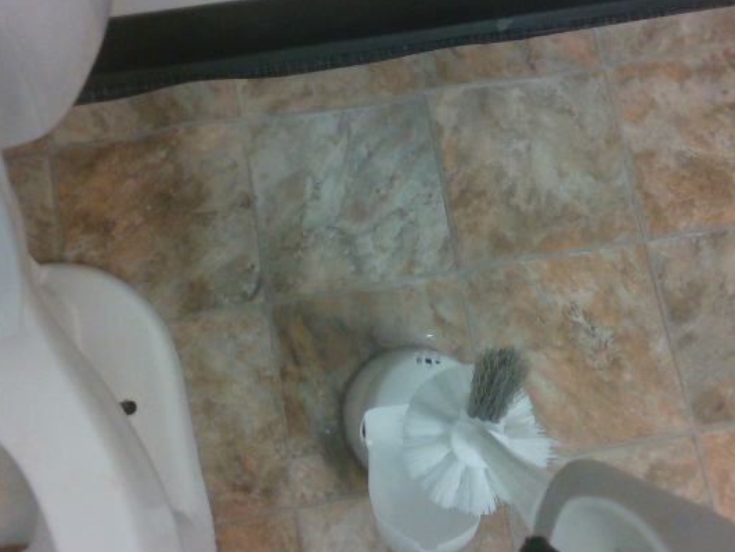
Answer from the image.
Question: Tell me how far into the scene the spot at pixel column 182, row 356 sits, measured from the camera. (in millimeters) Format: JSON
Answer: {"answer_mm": 842}

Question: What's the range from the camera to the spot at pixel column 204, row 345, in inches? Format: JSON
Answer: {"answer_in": 33.2}

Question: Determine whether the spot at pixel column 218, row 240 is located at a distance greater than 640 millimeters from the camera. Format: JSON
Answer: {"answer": true}

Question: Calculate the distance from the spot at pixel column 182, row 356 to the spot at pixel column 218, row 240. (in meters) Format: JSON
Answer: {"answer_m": 0.123}

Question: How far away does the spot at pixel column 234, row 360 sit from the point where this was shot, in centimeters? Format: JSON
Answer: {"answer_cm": 84.1}

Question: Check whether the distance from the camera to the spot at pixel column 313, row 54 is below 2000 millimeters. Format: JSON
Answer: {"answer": true}

